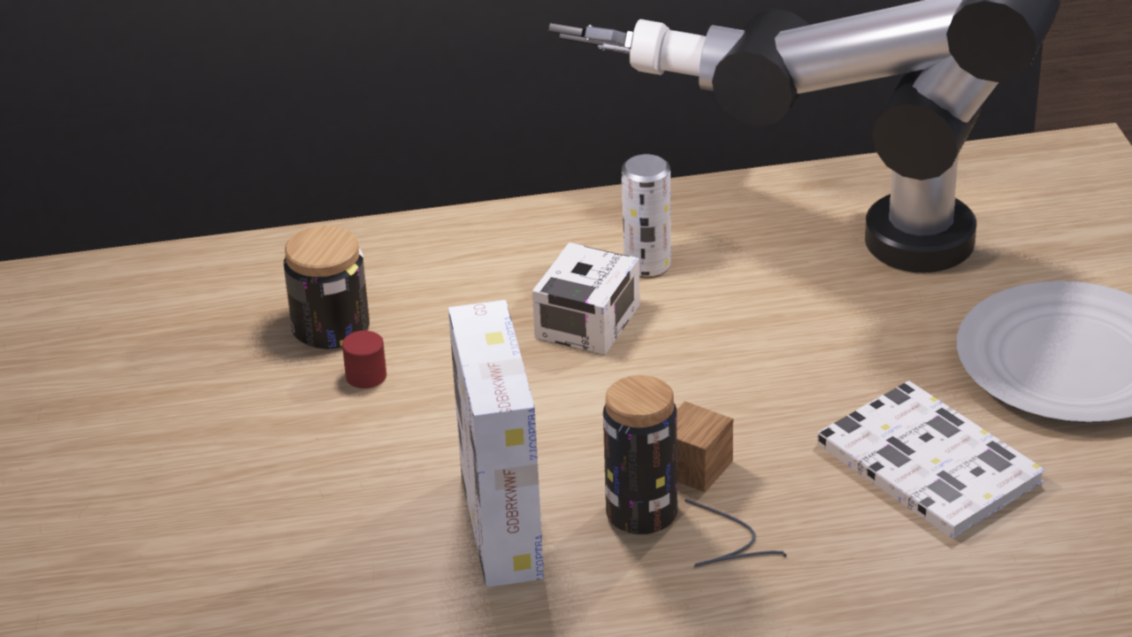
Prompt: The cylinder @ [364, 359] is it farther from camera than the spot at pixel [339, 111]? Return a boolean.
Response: false

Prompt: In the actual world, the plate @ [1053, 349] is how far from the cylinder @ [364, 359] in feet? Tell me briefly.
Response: Around 2.4 feet.

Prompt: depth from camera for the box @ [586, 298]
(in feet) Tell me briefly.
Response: 8.2 feet, roughly.

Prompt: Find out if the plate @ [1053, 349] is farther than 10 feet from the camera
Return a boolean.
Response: false

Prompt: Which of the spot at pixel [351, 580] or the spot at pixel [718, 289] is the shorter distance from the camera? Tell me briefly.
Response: Going with the spot at pixel [351, 580].

